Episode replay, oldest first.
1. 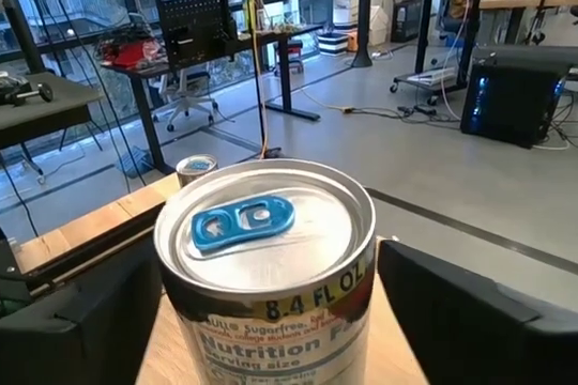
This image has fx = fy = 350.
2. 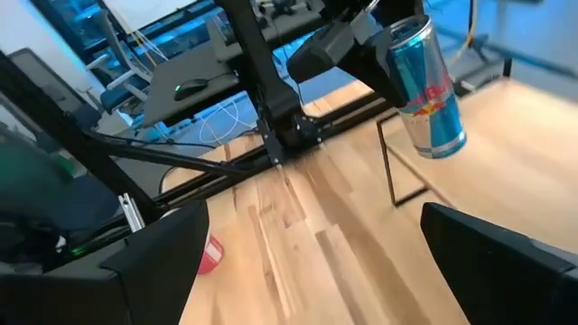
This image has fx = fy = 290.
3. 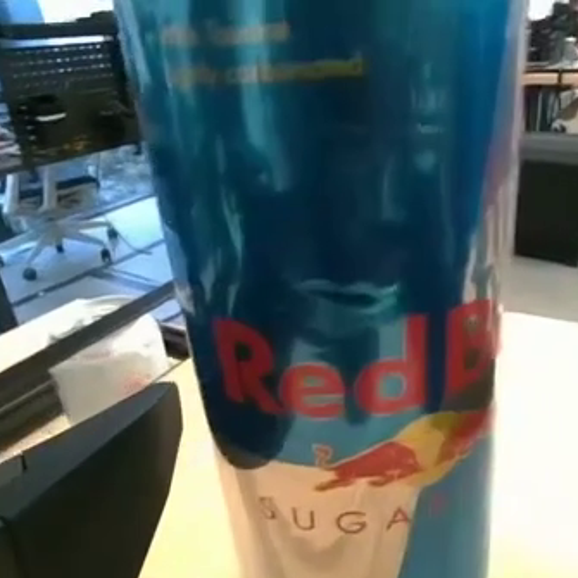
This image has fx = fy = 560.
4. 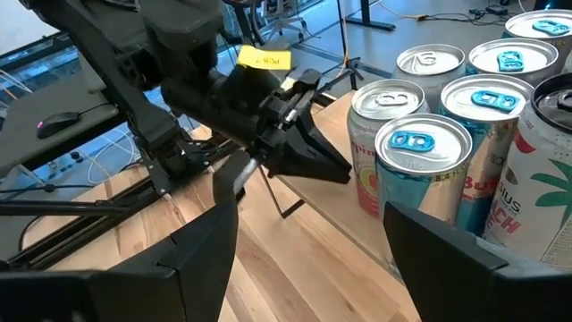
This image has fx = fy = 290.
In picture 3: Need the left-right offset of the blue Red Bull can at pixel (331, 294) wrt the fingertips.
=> left: 1.3 centimeters
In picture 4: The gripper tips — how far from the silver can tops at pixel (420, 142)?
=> roughly 9.2 centimeters
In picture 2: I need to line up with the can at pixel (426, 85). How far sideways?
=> right: 10.4 centimeters
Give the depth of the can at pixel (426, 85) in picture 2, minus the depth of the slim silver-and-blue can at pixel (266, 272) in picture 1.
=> 19.0 centimeters
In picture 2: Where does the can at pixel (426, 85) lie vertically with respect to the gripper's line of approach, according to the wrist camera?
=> up: 2.8 centimeters
